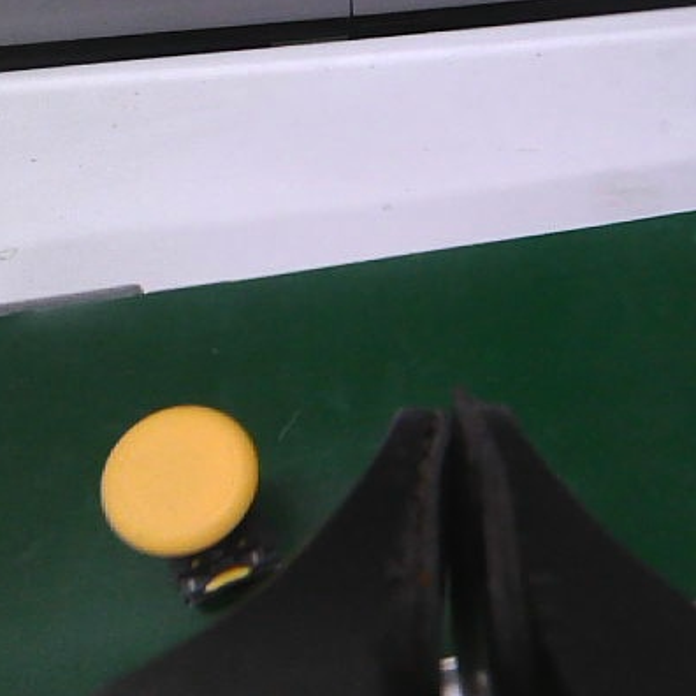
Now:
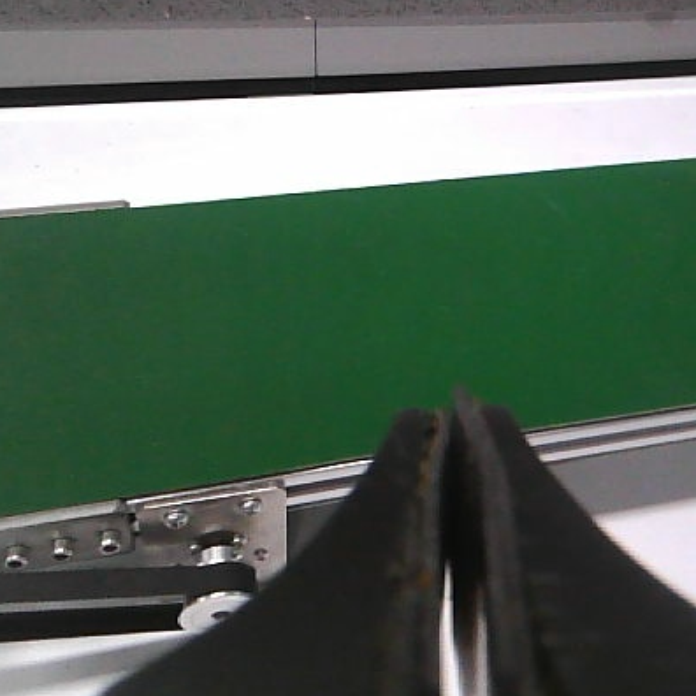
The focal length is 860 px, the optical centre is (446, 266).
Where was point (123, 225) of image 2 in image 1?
[135, 322]
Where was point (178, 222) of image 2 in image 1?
[199, 315]
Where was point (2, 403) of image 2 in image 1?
[15, 597]
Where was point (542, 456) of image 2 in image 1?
hidden
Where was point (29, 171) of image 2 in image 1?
[24, 169]
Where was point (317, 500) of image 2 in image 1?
out of view
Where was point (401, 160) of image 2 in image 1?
[455, 140]
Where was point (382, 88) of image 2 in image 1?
[430, 24]
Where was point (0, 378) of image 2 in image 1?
[10, 561]
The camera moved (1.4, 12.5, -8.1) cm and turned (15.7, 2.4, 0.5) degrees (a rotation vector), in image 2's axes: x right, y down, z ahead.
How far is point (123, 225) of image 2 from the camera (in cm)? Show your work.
In image 1: (135, 322)
Lens distortion: small
With the camera's turn undone = (135, 322) rotated by (-15.7, -2.4, -0.5) degrees = (75, 576)
Disparity in y = 576 - 225 = 351 px
Pixels from centre = 576 - 266 = 310 px
Depth = (focal length * move down - pixels from centre * move ahead) / disparity = (860 * 12.5 - 310 * (-8.1)) / 351 = (10750 - (-2511)) / 351 = 13261 / 351 = 37.8 cm
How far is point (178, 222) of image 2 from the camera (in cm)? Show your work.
In image 1: (199, 315)
Lens distortion: small
With the camera's turn undone = (199, 315) rotated by (-15.7, -2.4, -0.5) degrees = (146, 566)
Disparity in y = 566 - 222 = 344 px
Pixels from centre = 566 - 266 = 300 px
Depth = (focal length * move down - pixels from centre * move ahead) / disparity = (860 * 12.5 - 300 * (-8.1)) / 344 = (10750 - (-2430)) / 344 = 13180 / 344 = 38.3 cm
